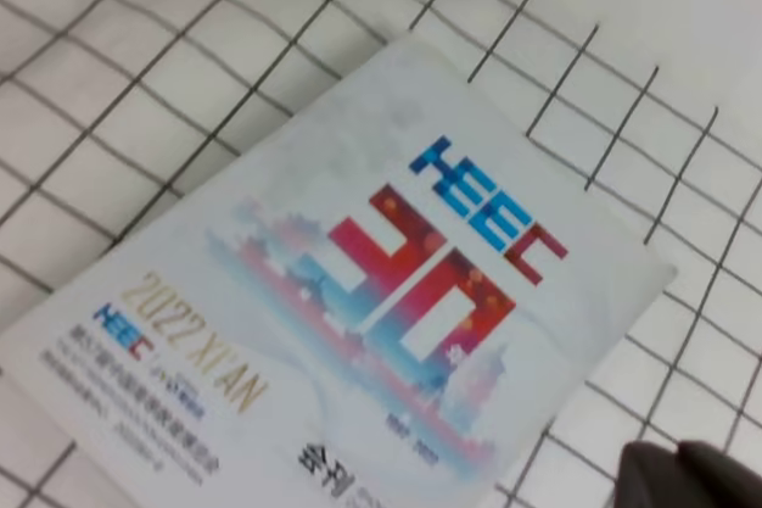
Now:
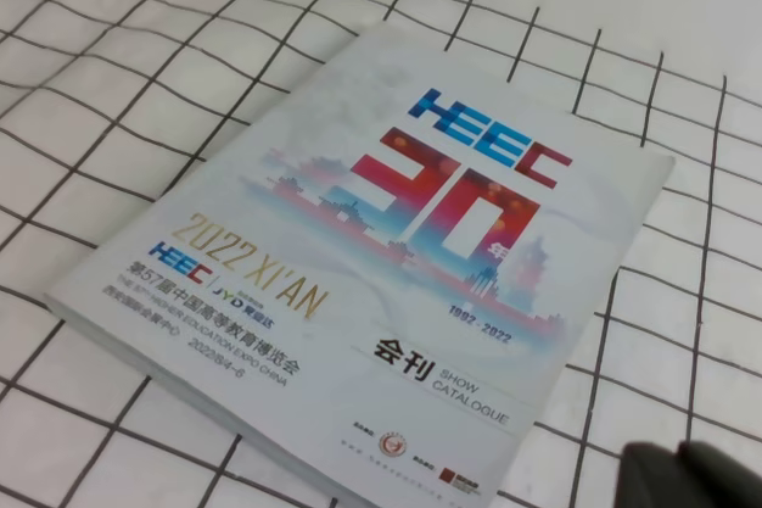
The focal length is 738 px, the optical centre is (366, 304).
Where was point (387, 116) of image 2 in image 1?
[384, 168]
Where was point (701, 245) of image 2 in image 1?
[670, 363]
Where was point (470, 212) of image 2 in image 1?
[440, 304]
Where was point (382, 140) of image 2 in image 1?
[371, 200]
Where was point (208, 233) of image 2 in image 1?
[159, 299]
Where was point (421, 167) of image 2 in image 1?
[404, 240]
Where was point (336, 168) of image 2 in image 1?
[312, 231]
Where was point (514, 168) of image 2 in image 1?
[503, 254]
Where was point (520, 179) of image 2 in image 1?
[505, 269]
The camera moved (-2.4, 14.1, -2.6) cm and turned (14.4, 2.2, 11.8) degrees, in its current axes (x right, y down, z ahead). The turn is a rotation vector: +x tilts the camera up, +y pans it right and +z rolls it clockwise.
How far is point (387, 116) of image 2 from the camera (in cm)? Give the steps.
In image 1: (384, 168)
Lens distortion: small
With the camera's turn undone = (384, 168) rotated by (-14.4, -2.2, -11.8) degrees = (347, 356)
Shift in y = 356 - 116 = 240 px
Pixels from centre = 356 - 304 = 52 px
Depth = (focal length · move down - pixels from centre · move ahead) / shift = (738 · 14.1 - 52 · (-2.6)) / 240 = (10405.8 - (-135.2)) / 240 = 10541 / 240 = 43.9 cm
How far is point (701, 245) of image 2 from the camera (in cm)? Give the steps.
In image 1: (670, 363)
Lens distortion: small
With the camera's turn undone = (670, 363) rotated by (-14.4, -2.2, -11.8) degrees = (675, 490)
Shift in y = 490 - 245 = 245 px
Pixels from centre = 490 - 304 = 186 px
Depth = (focal length · move down - pixels from centre · move ahead) / shift = (738 · 14.1 - 186 · (-2.6)) / 245 = (10405.8 - (-483.6)) / 245 = 10889.4 / 245 = 44.4 cm
